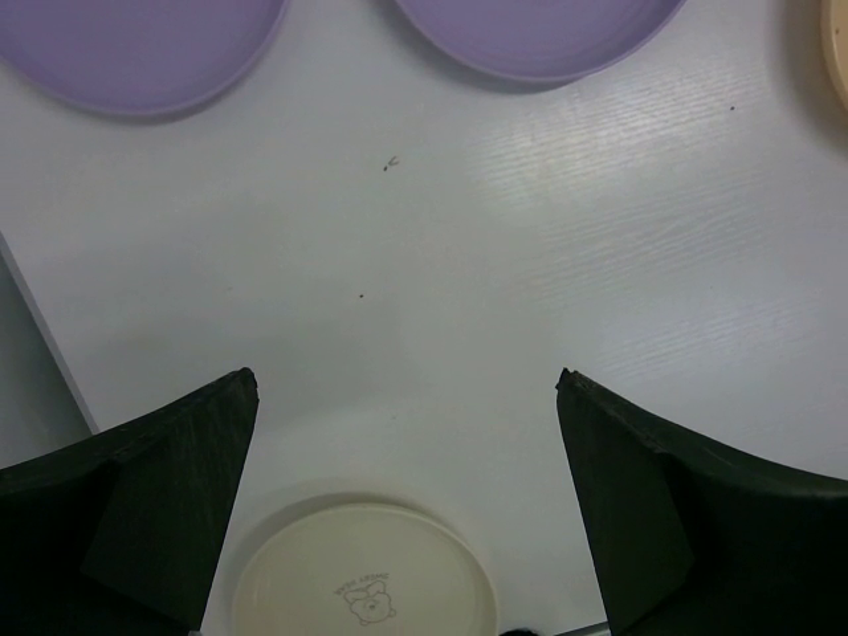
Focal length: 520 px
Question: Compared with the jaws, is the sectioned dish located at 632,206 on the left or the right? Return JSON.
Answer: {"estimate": null}

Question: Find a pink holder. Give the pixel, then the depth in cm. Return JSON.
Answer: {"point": null, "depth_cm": null}

Question: Locate a cream round dish with one point. Return JSON.
Answer: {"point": [365, 574]}

